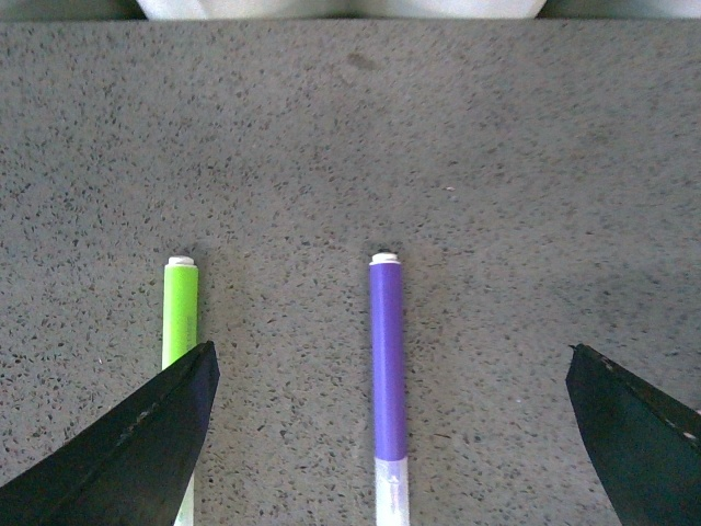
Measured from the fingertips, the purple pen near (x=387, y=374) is 106 millimeters away.
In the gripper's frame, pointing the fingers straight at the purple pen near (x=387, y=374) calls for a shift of 9 millimeters right and 75 millimeters down.
